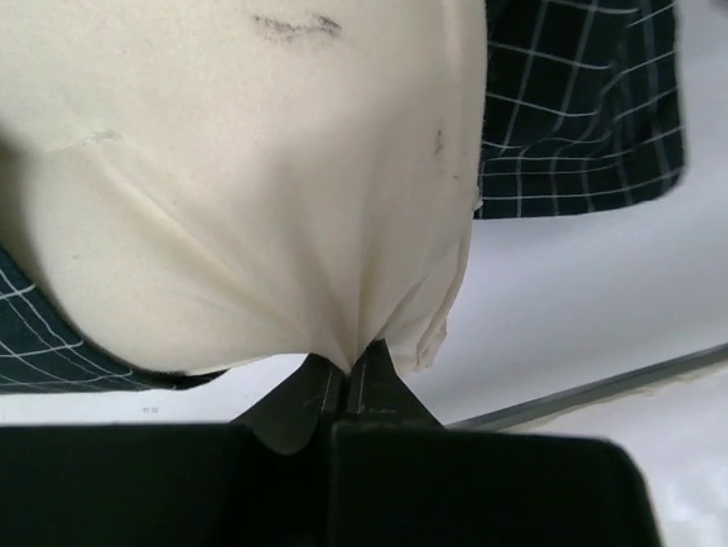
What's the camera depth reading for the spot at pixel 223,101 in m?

Approximately 0.131 metres

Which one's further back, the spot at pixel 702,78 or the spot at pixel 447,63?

The spot at pixel 702,78

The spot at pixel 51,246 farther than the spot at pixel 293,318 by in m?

Approximately 0.027 metres

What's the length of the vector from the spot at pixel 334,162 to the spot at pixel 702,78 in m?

Approximately 0.185 metres

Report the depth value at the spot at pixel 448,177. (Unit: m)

Approximately 0.113 metres

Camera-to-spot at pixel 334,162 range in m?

Approximately 0.122 metres

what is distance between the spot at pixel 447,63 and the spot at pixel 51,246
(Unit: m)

Approximately 0.129 metres

